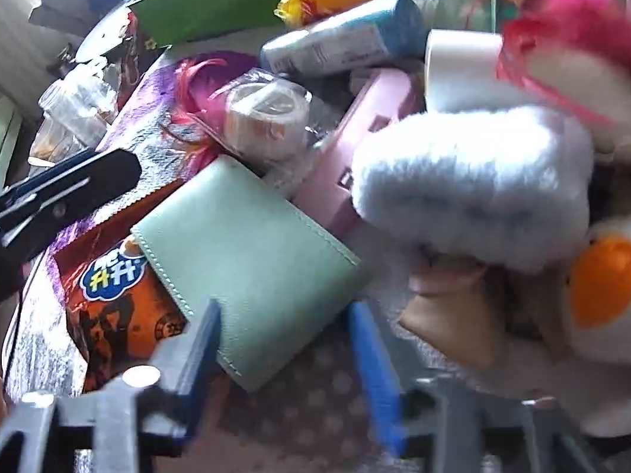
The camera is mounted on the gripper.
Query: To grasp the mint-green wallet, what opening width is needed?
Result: Approx. 2.4in
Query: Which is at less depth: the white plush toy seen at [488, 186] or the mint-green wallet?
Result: The white plush toy
